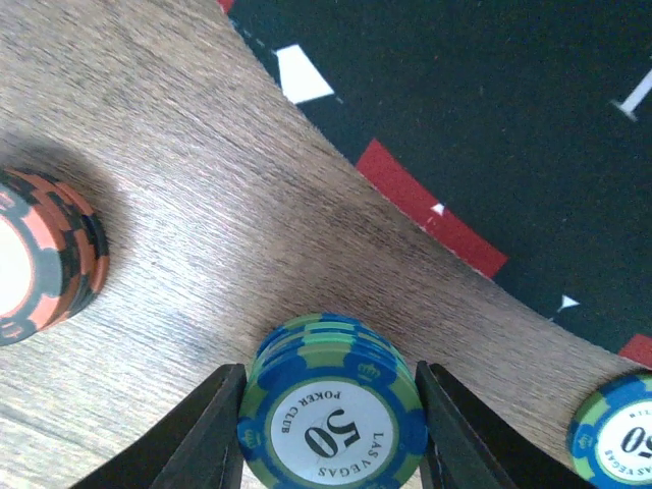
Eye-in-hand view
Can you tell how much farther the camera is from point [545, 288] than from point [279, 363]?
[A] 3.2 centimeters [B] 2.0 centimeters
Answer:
B
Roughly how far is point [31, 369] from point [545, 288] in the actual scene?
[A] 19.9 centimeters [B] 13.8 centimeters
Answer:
B
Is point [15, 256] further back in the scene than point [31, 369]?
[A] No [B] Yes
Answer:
A
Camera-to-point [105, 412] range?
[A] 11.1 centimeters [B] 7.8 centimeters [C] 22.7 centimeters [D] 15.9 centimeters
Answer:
A
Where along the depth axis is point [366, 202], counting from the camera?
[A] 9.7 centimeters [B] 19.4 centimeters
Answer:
A
